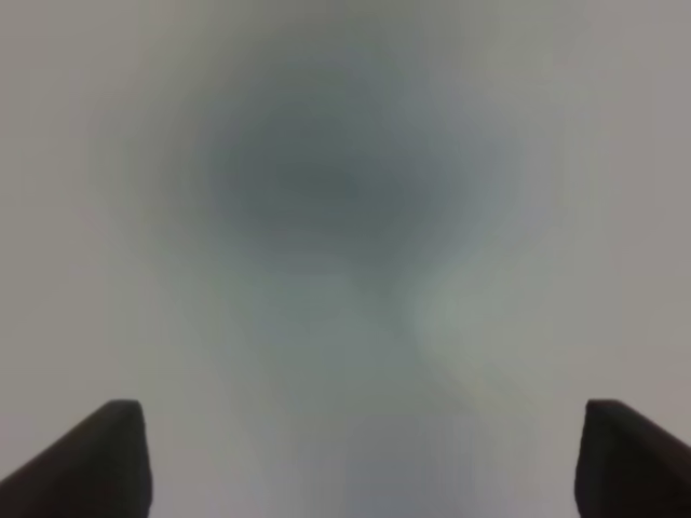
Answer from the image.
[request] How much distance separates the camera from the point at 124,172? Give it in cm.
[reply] 30 centimeters
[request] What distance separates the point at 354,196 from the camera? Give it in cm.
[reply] 30 centimeters
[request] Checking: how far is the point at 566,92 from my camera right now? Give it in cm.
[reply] 28 centimeters
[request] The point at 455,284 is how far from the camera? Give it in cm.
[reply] 30 centimeters
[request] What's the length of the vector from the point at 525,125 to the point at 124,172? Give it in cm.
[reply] 18 centimeters
